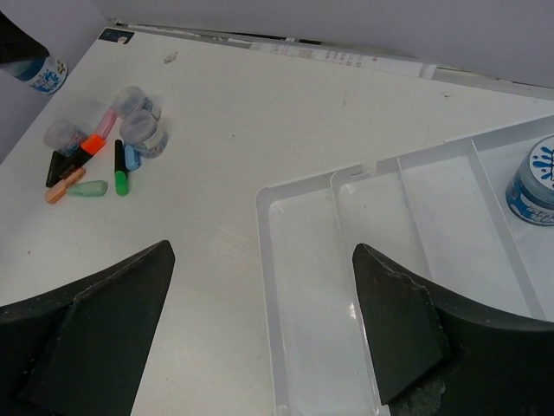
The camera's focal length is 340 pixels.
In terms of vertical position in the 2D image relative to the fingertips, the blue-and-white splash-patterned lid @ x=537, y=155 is further up.
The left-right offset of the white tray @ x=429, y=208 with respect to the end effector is 18.0 cm to the right.
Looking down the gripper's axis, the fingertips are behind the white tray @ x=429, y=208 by 16.8 cm.
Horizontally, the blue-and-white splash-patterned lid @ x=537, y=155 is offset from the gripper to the right.
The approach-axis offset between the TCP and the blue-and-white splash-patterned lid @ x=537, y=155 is 15.3 cm.
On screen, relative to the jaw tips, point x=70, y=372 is lower.
